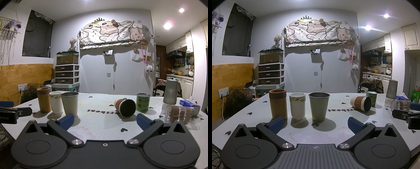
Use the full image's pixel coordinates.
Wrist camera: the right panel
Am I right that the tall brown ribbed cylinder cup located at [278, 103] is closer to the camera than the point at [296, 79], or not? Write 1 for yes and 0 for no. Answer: 1
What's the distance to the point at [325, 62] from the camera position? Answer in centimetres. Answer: ~130.9 centimetres.
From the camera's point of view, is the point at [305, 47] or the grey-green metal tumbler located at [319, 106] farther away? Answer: The point at [305, 47].
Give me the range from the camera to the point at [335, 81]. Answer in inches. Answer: ~54.1 inches.
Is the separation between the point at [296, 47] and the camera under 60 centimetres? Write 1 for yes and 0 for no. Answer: 0
